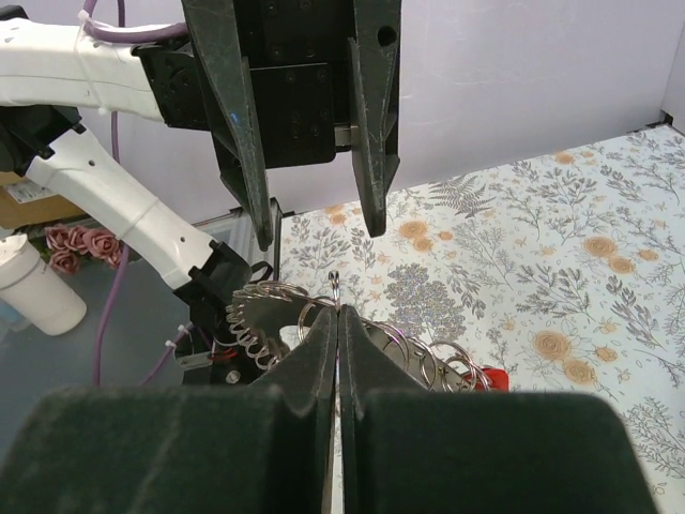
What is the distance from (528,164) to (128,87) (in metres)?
0.652

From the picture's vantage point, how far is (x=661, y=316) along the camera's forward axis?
1.567 ft

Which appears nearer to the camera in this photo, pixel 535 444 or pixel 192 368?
pixel 535 444

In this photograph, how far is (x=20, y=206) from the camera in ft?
2.809

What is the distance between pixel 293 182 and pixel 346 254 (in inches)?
8.91

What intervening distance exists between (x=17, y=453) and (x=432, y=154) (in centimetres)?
82.2

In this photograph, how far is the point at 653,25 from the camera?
0.677 meters

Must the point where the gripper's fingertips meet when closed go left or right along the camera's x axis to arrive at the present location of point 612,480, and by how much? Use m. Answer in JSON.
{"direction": "right", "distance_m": 0.021}

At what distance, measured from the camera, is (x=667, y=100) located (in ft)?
2.470

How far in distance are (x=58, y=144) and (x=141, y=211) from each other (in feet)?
0.325

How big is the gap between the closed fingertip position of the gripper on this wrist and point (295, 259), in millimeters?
556

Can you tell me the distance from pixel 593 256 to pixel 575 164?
225mm

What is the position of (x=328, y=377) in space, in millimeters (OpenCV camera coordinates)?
(-3, 23, 85)

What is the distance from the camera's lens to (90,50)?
31.1 cm

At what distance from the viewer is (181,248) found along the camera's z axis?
48.6cm

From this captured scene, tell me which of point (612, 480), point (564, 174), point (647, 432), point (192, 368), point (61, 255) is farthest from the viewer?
point (61, 255)

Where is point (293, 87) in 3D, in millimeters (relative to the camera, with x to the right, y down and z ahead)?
(-23, -81, 194)

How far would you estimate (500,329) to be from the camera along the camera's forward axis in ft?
1.691

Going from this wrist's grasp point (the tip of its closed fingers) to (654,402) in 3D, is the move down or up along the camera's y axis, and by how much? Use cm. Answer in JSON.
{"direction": "down", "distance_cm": 12.1}

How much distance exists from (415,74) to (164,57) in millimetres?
513

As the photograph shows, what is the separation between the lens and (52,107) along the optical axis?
405 millimetres

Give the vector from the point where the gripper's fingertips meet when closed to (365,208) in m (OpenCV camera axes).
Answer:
(0.010, -0.041, 0.020)

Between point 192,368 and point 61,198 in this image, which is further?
point 61,198

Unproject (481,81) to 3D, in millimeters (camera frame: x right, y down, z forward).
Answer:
(236, -307, 713)

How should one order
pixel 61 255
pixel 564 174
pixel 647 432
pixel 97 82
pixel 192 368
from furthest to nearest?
pixel 61 255 → pixel 564 174 → pixel 192 368 → pixel 647 432 → pixel 97 82

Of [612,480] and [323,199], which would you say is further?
[323,199]

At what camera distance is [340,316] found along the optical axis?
5.17 inches
